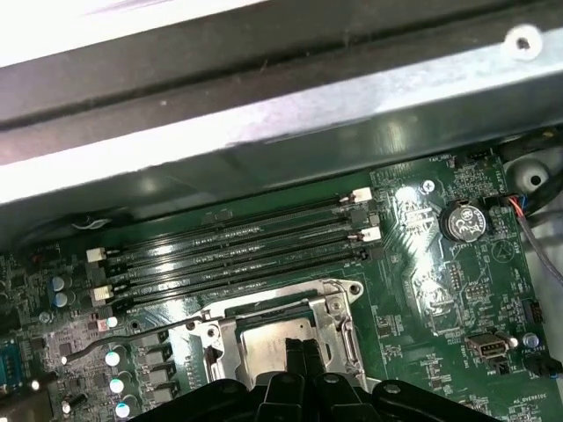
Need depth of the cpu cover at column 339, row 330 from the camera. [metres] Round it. It's 0.19 m away.
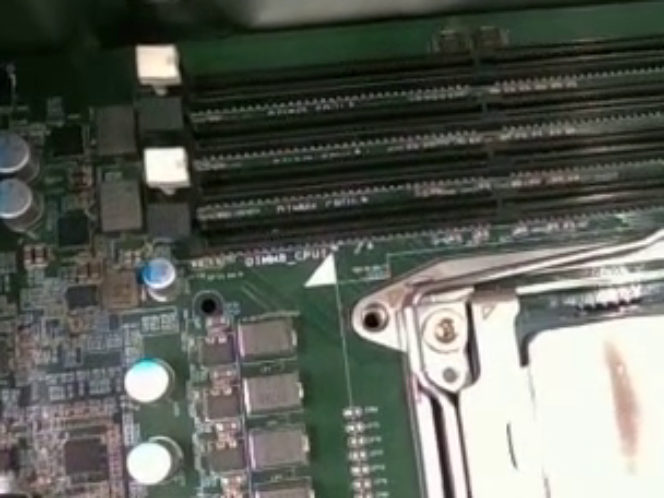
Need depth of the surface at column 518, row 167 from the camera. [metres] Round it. It's 0.18 m away.
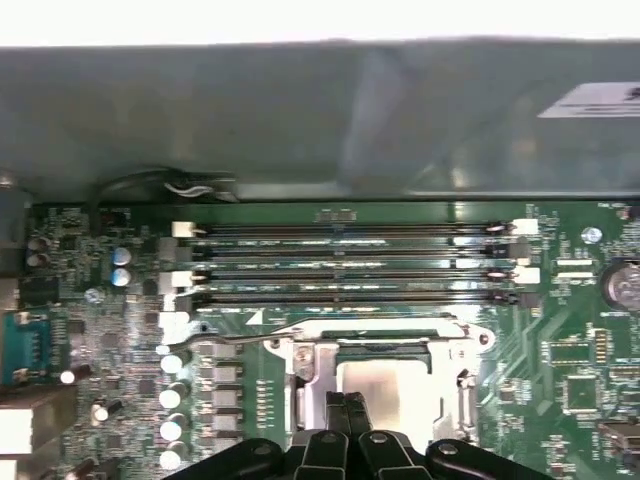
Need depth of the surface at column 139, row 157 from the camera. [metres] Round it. It's 0.12 m away.
